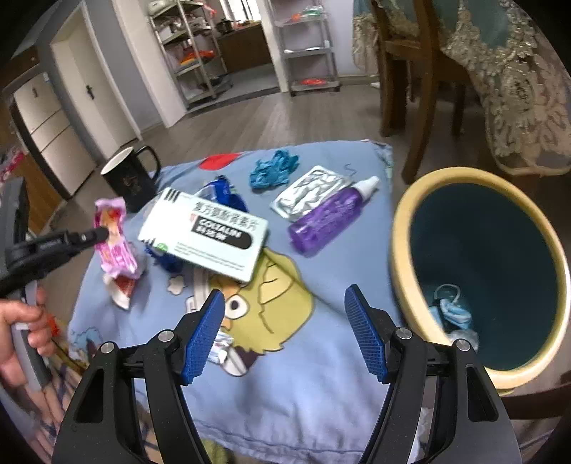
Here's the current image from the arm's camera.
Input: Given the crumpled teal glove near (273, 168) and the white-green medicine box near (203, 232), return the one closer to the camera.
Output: the white-green medicine box
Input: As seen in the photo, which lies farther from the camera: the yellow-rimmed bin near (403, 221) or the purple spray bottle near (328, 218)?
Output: the purple spray bottle
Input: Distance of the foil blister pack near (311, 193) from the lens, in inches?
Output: 10.3 inches
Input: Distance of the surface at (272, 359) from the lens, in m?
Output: 0.165 metres
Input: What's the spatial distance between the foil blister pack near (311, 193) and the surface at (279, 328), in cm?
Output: 15.9 centimetres
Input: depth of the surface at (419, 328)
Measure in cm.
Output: 12.7 centimetres
